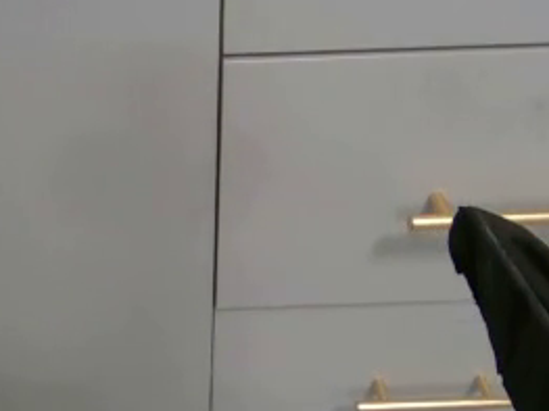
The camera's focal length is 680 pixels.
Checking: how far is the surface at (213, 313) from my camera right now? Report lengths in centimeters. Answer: 52.8 centimeters.
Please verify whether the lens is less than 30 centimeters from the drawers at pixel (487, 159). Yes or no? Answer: No.
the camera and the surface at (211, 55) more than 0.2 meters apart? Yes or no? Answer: Yes.
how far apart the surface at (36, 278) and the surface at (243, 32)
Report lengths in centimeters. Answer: 23.6 centimeters.
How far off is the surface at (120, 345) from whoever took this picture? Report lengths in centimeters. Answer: 53.7 centimeters.
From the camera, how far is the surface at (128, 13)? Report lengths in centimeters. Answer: 37.2 centimeters.
